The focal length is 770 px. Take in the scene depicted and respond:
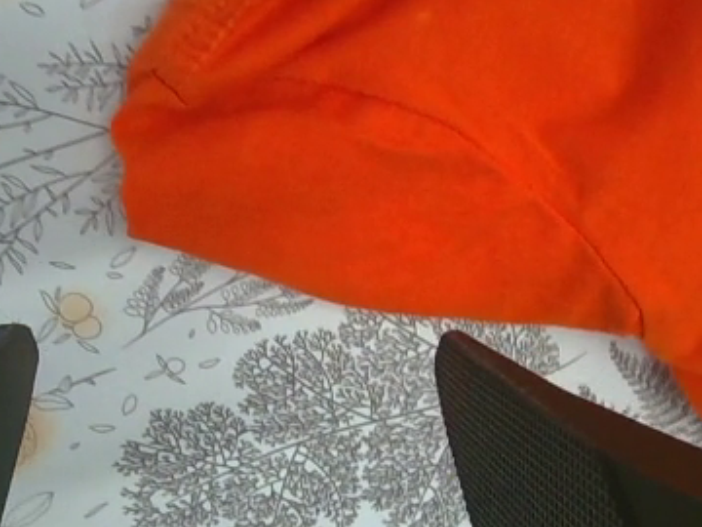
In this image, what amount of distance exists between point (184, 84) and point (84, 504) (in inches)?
5.81

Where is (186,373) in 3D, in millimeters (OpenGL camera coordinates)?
(-53, -35, -240)

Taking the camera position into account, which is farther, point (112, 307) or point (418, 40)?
point (112, 307)

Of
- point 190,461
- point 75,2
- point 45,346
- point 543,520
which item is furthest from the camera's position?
point 190,461

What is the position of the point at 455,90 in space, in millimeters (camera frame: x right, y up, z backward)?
(27, 46, -209)

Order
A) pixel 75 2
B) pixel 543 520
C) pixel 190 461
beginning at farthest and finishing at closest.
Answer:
pixel 190 461 → pixel 75 2 → pixel 543 520

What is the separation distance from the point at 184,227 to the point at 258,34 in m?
0.055

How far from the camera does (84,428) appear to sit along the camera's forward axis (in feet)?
0.782

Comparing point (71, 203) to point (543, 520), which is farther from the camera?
point (71, 203)

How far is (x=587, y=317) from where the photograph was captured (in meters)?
0.241

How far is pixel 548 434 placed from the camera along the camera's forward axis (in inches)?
3.95

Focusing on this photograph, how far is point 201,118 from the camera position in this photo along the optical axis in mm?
194

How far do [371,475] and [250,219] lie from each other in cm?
11.0

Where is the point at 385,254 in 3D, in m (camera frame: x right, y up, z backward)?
(0.009, 0.003, -0.221)

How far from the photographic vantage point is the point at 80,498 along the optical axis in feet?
0.809

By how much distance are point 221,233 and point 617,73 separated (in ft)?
0.386

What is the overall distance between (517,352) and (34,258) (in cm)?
15.9

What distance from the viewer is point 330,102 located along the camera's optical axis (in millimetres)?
199

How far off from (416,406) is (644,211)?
0.094 metres

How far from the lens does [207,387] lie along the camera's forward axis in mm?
244

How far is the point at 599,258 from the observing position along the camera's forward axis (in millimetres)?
231

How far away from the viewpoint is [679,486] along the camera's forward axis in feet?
0.259
